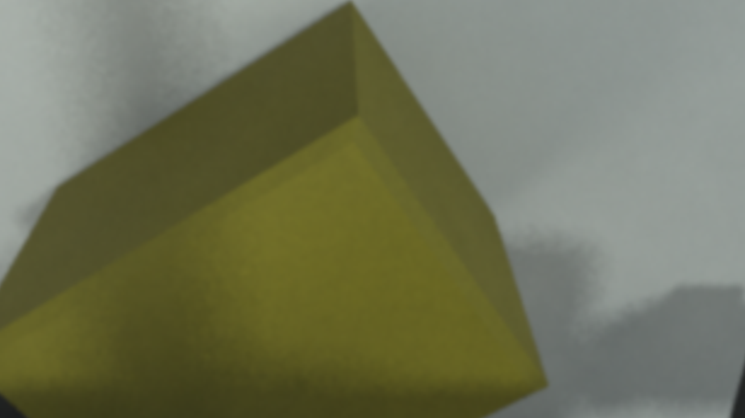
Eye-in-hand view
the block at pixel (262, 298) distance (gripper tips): 0.04 meters
